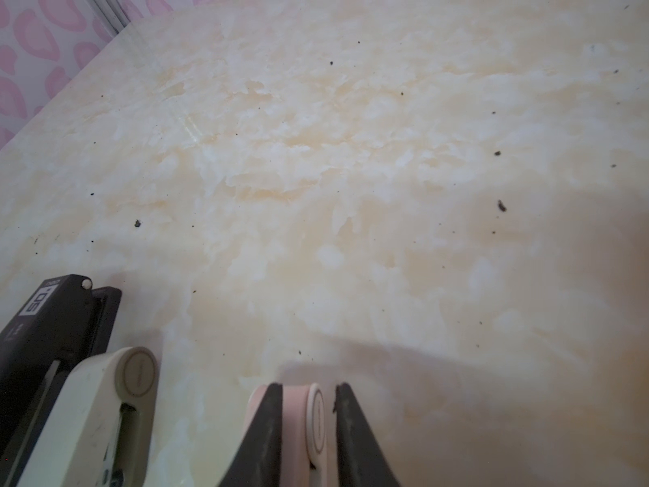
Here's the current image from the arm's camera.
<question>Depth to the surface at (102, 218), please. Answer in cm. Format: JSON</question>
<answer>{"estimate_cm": 22.6}</answer>
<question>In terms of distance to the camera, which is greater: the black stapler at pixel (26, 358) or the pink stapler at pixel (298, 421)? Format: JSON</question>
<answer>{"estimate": "black stapler"}</answer>
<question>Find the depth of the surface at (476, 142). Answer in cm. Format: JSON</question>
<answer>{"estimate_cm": 17.6}</answer>
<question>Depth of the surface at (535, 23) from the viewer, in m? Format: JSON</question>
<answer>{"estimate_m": 0.218}</answer>
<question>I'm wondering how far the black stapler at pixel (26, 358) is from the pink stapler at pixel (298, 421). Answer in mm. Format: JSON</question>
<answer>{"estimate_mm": 146}</answer>
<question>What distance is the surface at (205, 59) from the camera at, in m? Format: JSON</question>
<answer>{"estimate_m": 0.331}</answer>
